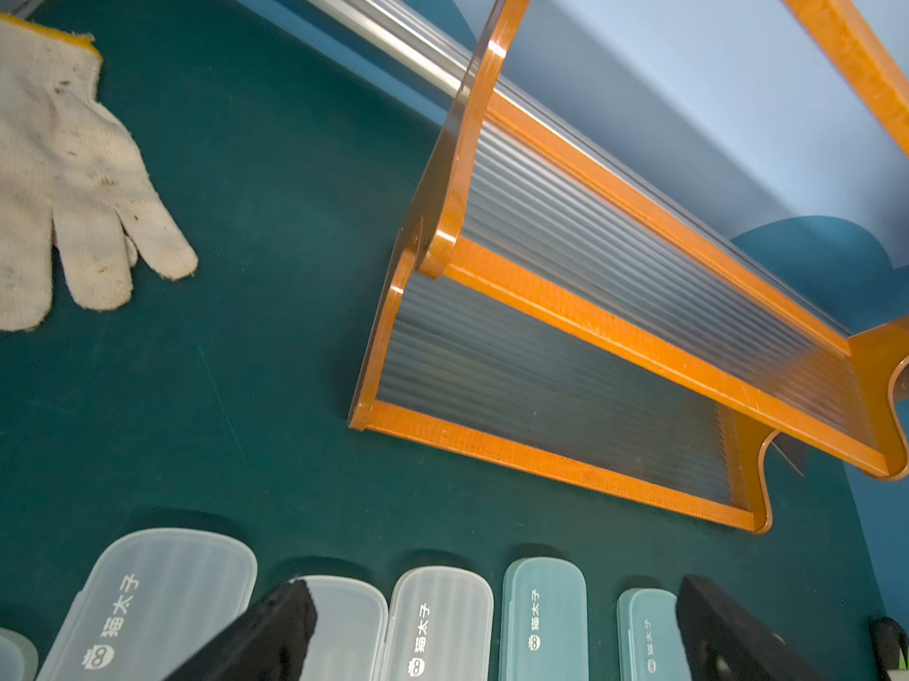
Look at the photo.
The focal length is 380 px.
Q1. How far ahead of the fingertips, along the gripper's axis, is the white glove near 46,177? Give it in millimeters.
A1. Depth-wise, along the approach, the white glove near 46,177 lies in front of the fingers by 196 millimeters.

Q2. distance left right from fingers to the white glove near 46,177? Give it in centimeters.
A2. The off-center distance of the white glove near 46,177 from the gripper centerline is 27.4 centimeters left.

